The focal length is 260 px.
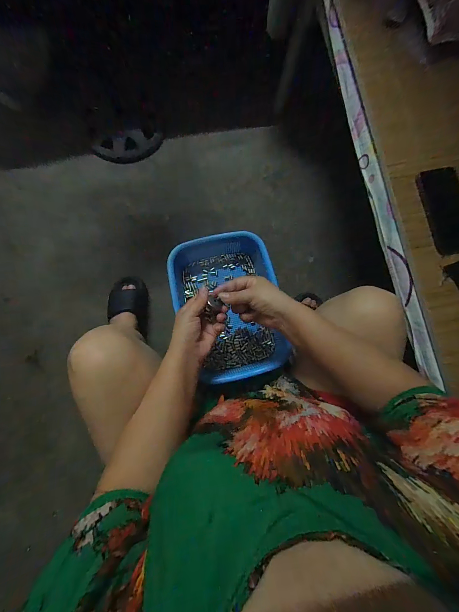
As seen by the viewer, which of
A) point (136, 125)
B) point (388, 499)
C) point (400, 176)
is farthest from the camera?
point (136, 125)

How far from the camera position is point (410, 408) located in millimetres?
316

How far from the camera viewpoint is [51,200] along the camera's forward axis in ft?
2.876

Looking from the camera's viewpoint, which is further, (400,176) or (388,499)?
(400,176)

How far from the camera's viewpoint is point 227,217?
1.004m

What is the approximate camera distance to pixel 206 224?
3.322 ft

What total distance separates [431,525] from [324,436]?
9.7cm

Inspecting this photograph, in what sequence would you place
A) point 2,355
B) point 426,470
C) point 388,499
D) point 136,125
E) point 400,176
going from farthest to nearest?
1. point 136,125
2. point 2,355
3. point 400,176
4. point 426,470
5. point 388,499

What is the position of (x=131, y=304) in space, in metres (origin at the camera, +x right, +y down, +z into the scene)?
(-0.301, -0.004, 0.813)

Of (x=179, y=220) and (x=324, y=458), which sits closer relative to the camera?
(x=324, y=458)

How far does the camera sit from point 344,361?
38.9cm

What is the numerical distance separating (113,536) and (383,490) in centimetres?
23.0

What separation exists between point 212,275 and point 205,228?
1.566 ft

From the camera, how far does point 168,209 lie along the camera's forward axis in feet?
3.232

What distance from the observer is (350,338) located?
1.315 ft

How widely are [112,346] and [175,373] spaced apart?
0.104 meters

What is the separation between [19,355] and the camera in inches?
32.89

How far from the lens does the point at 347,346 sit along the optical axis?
39.5 centimetres

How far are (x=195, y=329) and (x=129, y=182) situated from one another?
0.764 m

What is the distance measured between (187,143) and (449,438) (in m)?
1.074

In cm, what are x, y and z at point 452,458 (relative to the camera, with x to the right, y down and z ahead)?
(19.4, 13.3, 23.0)

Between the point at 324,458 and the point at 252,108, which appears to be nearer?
the point at 324,458

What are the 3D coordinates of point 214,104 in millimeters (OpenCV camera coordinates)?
(-52, -702, 921)
